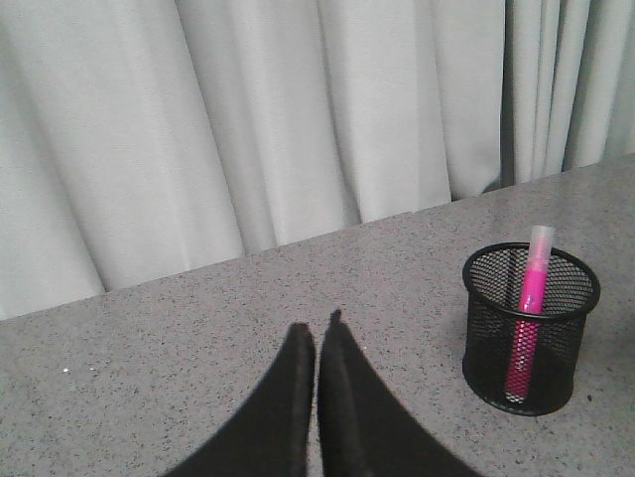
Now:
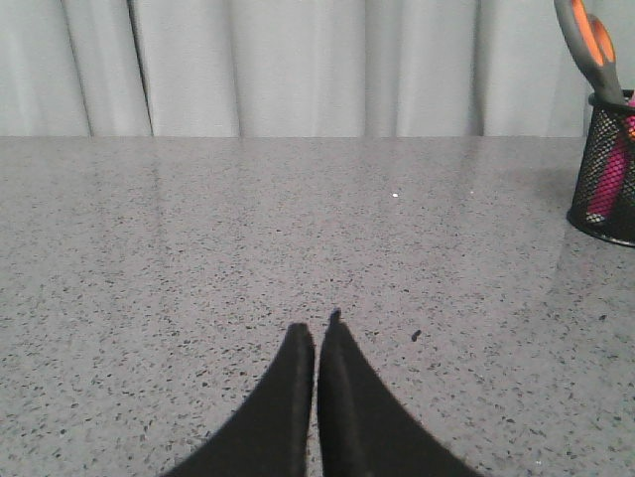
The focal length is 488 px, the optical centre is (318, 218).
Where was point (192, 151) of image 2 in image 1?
[47, 343]
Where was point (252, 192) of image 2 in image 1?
[130, 419]
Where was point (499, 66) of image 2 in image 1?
[363, 157]
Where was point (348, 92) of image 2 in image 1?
[215, 219]
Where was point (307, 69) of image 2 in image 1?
[162, 205]
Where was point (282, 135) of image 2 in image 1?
[151, 272]
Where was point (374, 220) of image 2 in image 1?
hidden
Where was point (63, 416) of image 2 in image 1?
out of view
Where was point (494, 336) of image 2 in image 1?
out of view
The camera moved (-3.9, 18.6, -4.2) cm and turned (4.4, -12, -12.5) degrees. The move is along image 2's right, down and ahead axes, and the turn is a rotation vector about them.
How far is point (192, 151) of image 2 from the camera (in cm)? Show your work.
Same point in image 1: (47, 343)
Lens distortion: small
With the camera's turn undone = (47, 343) rotated by (-4.4, 12, 12.5) degrees = (142, 323)
Parallax in y = 323 - 151 = 172 px
Pixels from centre = 323 - 218 = 105 px
Depth = (focal length * move down - pixels from centre * move ahead) / parallax = (488 * 18.6 - 105 * (-4.2)) / 172 = (9076.8 - (-441)) / 172 = 9517.8 / 172 = 55.3 cm
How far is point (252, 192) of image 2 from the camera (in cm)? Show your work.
Same point in image 1: (130, 419)
Lens distortion: small
With the camera's turn undone = (130, 419) rotated by (-4.4, 12, 12.5) degrees = (195, 416)
Parallax in y = 416 - 192 = 224 px
Pixels from centre = 416 - 218 = 198 px
Depth = (focal length * move down - pixels from centre * move ahead) / parallax = (488 * 18.6 - 198 * (-4.2)) / 224 = (9076.8 - (-831.6)) / 224 = 9908.4 / 224 = 44.2 cm
